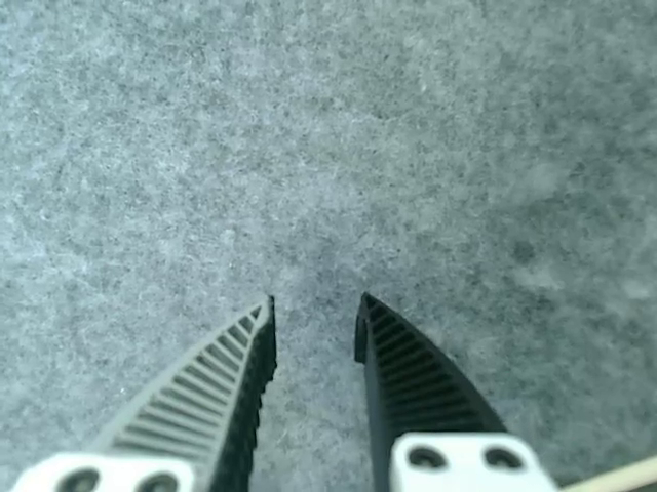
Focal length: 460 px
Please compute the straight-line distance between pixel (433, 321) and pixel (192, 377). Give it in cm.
approximately 7.6 cm

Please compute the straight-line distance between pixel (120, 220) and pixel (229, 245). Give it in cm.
approximately 3.5 cm

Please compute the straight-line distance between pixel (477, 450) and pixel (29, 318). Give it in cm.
approximately 14.1 cm

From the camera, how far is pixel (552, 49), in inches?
approximately 5.4 in

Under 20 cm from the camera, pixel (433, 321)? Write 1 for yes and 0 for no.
1

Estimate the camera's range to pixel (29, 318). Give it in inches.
approximately 5.8 in

